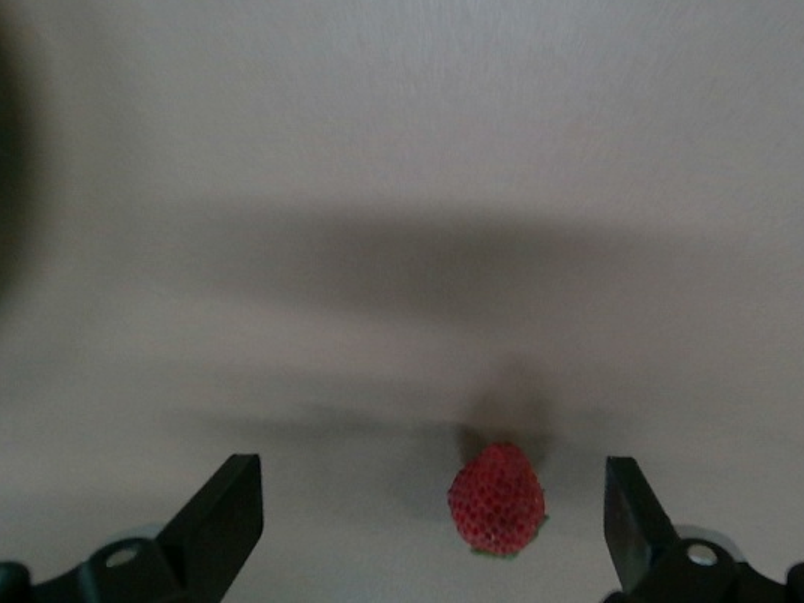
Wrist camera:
**Question:** distance left right from fingers to the strawberry (cm)?
**Answer:** Seen from the wrist camera, the strawberry is offset from the fingertips by 1.7 centimetres right.

**Question:** How far off is the strawberry from whoever took this picture (cm)?
**Answer:** The image puts the strawberry at a depth of 17.3 centimetres.

